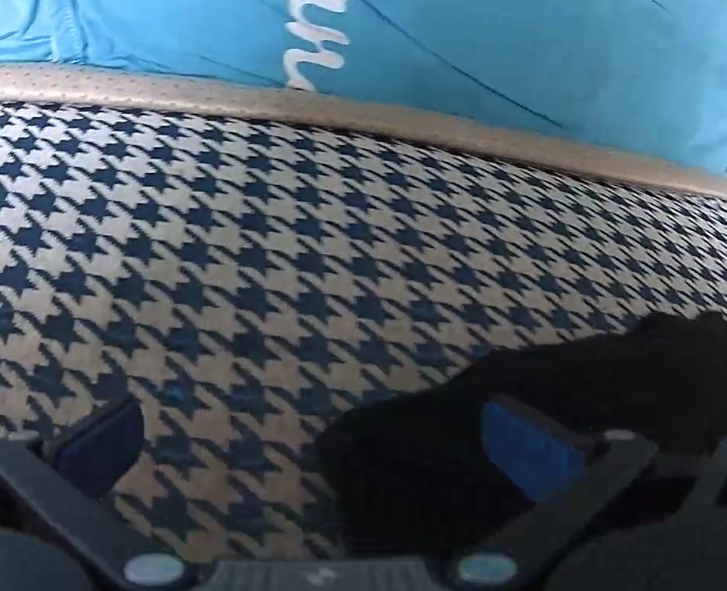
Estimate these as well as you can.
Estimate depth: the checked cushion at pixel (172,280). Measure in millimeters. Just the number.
213
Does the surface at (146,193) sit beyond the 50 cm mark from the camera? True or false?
False
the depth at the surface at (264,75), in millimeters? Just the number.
312
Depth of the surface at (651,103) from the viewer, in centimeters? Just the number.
38.0
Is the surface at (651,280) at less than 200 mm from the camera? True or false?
False
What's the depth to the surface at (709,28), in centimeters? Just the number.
35.9
